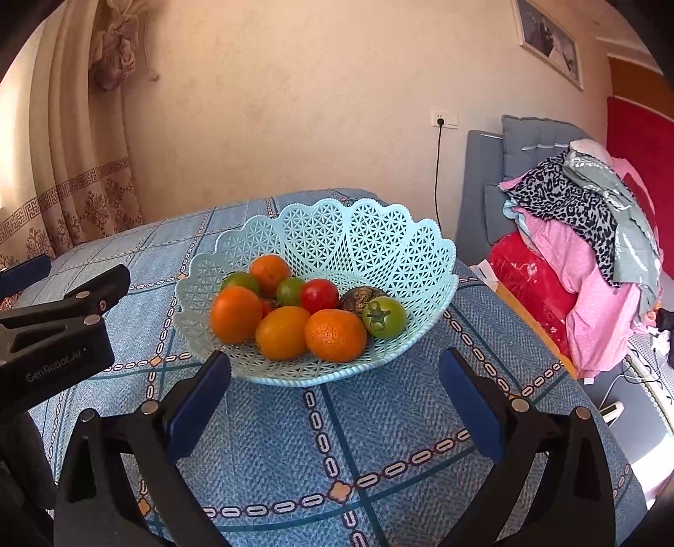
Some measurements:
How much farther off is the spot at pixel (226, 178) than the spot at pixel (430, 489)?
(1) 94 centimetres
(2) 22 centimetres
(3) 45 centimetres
(1)
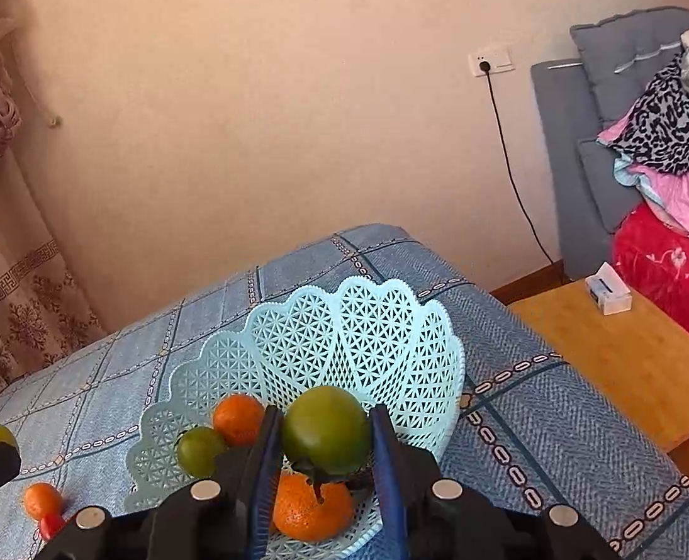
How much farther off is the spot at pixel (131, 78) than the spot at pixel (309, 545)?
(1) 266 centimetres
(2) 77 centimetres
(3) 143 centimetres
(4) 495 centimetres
(2)
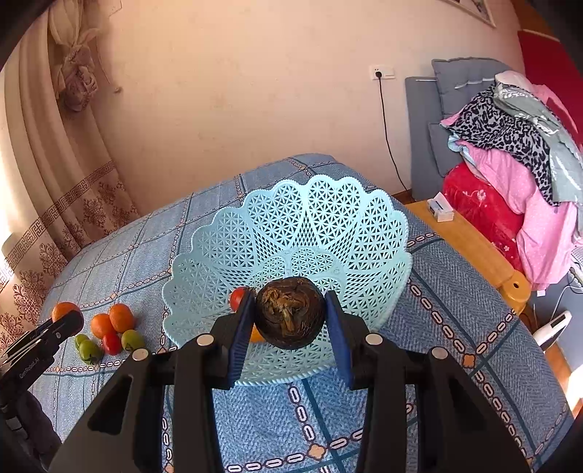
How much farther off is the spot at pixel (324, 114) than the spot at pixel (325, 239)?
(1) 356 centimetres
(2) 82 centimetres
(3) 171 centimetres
(2)
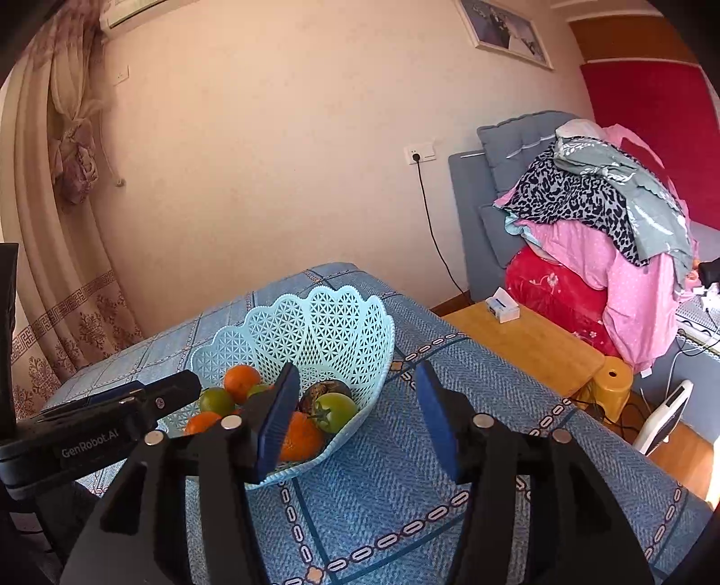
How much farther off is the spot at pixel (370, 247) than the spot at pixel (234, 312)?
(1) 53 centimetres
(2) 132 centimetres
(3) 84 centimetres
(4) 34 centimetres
(3)
